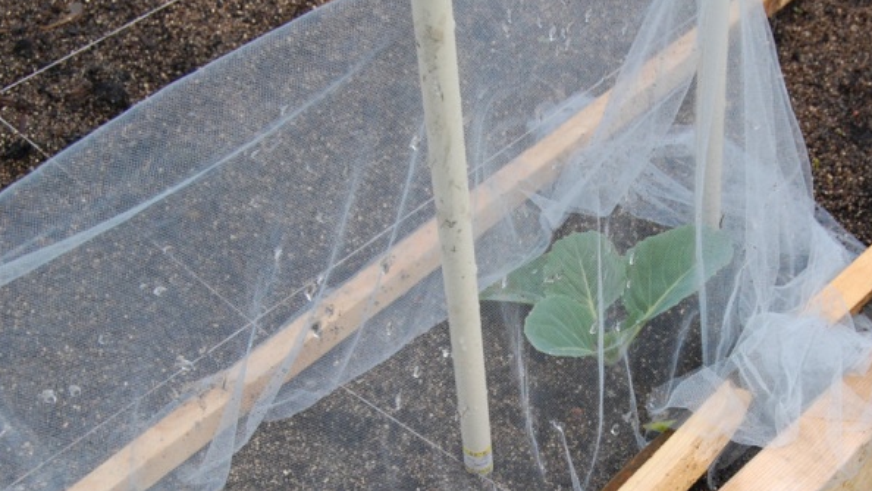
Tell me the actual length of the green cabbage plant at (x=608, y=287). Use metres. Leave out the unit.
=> 0.18
